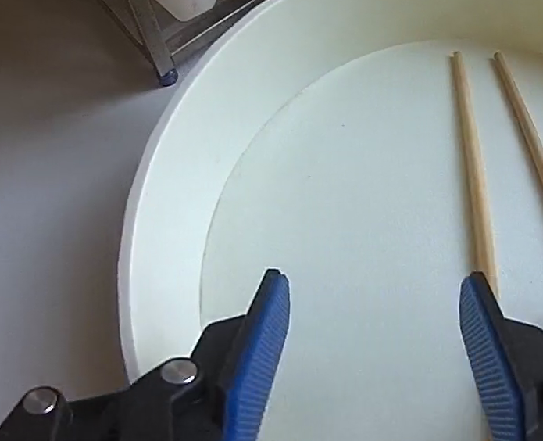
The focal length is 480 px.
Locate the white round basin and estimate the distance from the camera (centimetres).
(157,185), 16cm
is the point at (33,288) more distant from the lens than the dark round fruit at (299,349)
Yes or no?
This image doesn't seem to have a dark round fruit in it.
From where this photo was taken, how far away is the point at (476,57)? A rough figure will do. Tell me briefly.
Looks like 22cm.
